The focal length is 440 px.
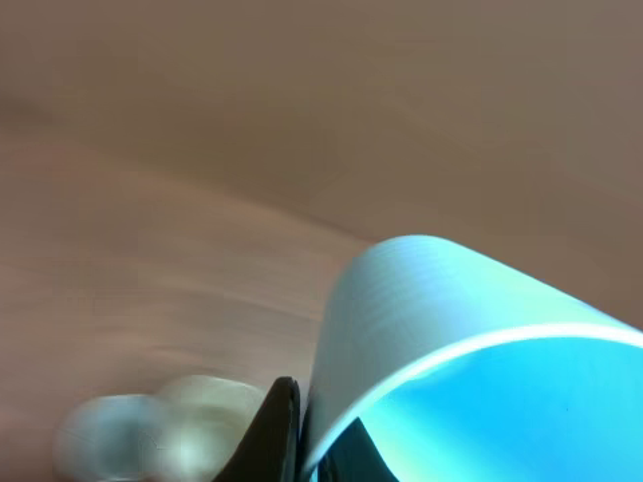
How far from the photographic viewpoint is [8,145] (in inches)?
24.55

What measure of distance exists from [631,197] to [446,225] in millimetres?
241

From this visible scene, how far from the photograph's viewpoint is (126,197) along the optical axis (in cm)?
63.9

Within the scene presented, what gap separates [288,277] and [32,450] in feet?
1.205

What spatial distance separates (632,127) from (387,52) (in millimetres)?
290

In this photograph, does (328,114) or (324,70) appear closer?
(324,70)

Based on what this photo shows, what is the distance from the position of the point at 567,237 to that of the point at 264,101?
0.495m

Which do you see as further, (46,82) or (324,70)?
(46,82)

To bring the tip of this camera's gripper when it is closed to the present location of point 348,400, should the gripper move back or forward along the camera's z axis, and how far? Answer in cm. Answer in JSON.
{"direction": "back", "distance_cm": 2.5}

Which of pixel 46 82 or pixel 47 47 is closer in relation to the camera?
pixel 47 47

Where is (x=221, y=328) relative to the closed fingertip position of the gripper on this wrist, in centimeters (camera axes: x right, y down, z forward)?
(-13.1, 8.4, 48.7)

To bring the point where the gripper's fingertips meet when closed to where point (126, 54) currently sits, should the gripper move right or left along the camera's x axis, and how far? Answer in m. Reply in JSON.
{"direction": "left", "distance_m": 0.213}

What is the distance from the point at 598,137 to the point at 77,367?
66.5cm

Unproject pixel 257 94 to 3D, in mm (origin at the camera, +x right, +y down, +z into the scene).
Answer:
(-74, -170, 504)

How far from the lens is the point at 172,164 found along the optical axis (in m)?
0.624

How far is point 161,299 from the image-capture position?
578mm

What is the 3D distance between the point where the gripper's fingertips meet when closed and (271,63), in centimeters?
43.8

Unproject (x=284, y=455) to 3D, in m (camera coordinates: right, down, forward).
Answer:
(-0.005, 0.031, 0.062)

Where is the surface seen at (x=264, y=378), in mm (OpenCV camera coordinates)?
(-74, 179, 566)

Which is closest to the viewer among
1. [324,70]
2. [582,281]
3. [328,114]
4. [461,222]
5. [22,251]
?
[324,70]

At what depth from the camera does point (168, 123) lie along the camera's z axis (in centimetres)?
55.8

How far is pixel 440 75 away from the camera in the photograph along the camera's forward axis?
0.459m

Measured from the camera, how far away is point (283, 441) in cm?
6.6

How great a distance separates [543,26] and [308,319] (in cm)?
44.2

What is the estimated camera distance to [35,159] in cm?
62.5

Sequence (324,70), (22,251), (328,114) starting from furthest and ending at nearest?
(22,251)
(328,114)
(324,70)

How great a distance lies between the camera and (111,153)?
2.026ft
